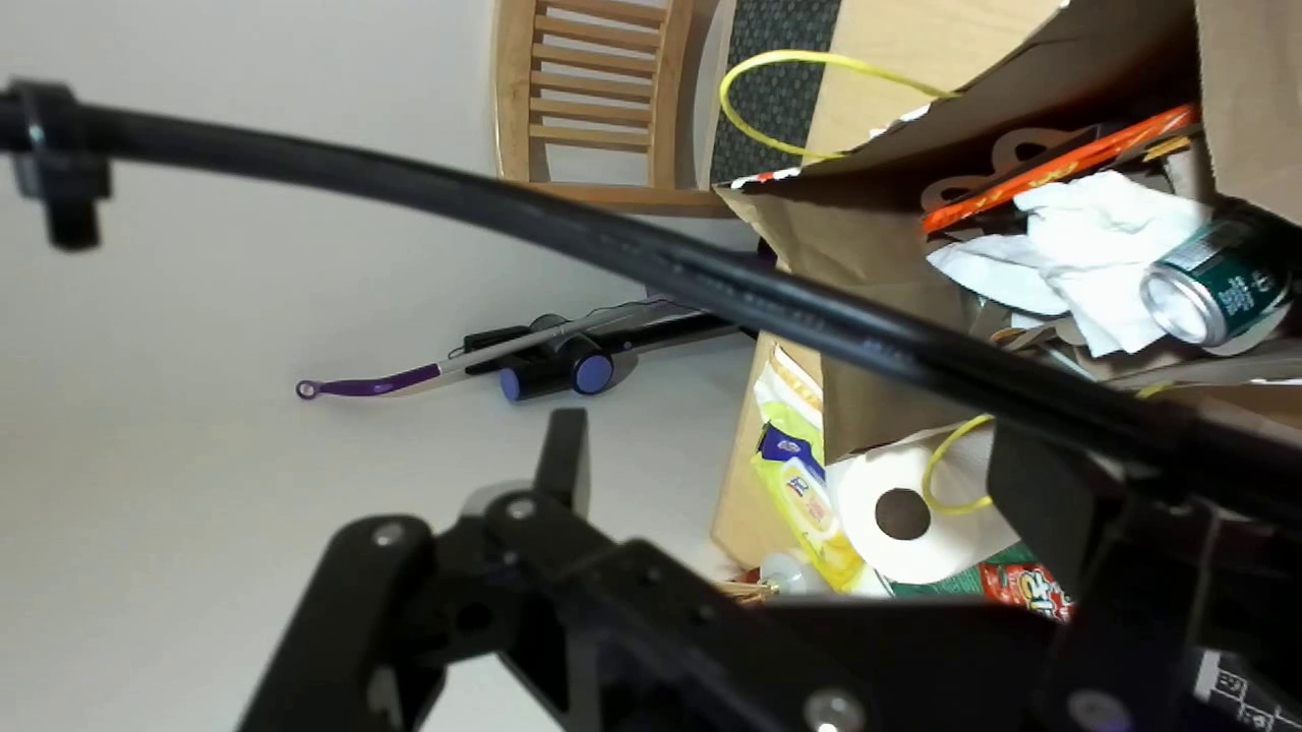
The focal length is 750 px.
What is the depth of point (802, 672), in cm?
7.4
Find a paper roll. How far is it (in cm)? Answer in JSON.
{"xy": [947, 542], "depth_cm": 50.9}
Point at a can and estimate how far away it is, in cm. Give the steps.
Position in the image: (1214, 286)
Endpoints: (1195, 234), (1259, 319)
Apparent span = √((1259 − 1195)² + (319 − 234)²) = 106 px
True span ≈ 5.5 cm
Distance from the camera = focal length × true span ÷ apparent span = 750 × 5.5 ÷ 106 = 38.9 cm
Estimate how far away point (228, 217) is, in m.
1.192
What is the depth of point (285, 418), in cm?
129.0
